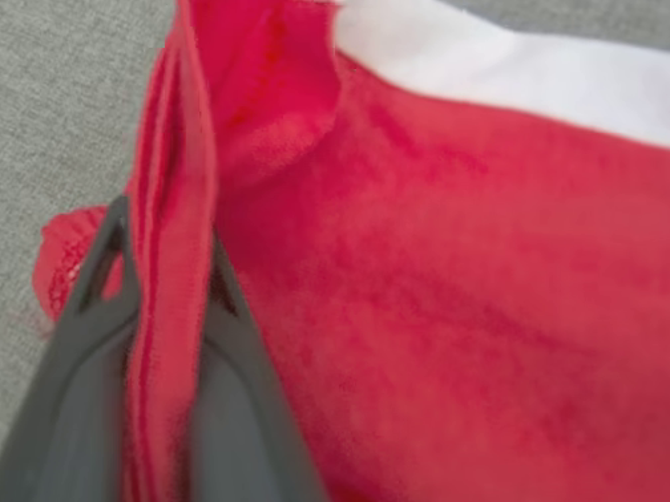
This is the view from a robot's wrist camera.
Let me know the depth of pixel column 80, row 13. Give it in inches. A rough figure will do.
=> Looks like 7 inches.
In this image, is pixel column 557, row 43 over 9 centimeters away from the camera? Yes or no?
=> Yes
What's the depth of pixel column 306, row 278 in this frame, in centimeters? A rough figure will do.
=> Estimated at 14 centimeters.
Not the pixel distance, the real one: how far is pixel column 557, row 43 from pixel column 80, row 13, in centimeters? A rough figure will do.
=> Estimated: 12 centimeters.
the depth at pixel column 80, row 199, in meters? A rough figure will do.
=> 0.15 meters, roughly.
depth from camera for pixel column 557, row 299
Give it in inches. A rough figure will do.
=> That's 5 inches.
